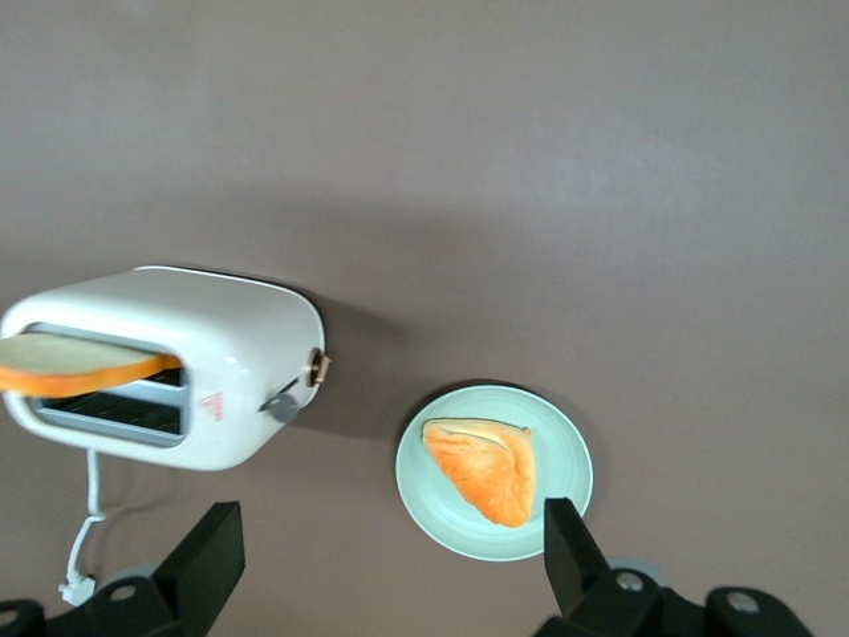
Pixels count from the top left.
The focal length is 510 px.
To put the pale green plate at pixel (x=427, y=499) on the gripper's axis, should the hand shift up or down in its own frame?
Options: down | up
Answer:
down
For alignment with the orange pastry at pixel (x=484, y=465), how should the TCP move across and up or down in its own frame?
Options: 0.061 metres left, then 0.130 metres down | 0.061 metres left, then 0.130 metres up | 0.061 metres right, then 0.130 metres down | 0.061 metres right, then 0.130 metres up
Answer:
0.061 metres right, then 0.130 metres down
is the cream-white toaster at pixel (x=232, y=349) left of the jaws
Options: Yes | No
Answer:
Yes
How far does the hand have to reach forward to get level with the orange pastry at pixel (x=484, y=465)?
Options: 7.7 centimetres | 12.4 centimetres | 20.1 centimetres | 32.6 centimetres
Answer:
32.6 centimetres
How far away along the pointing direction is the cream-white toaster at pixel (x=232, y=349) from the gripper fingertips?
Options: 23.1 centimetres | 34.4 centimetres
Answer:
23.1 centimetres
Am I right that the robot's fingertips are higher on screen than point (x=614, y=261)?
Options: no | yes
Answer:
no
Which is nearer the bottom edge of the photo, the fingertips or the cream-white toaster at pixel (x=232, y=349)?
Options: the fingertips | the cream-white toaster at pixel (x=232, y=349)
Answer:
the fingertips
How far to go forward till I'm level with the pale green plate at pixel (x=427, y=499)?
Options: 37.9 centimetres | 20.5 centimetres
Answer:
37.9 centimetres
